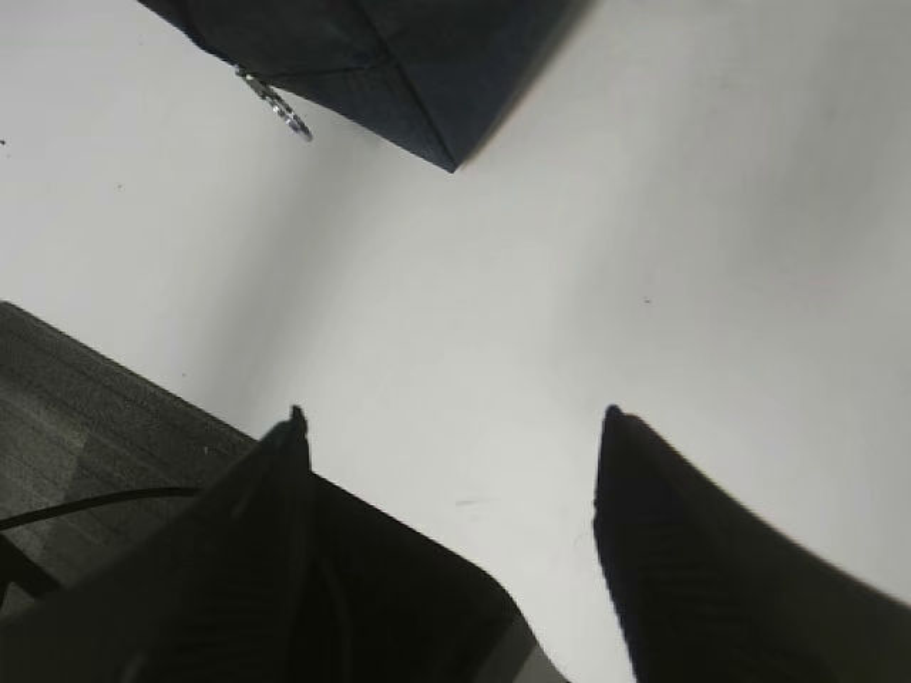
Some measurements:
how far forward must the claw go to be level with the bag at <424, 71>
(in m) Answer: Close to 0.174 metres.
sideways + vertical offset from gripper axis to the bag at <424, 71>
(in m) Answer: It's 0.007 metres left and 0.048 metres up.
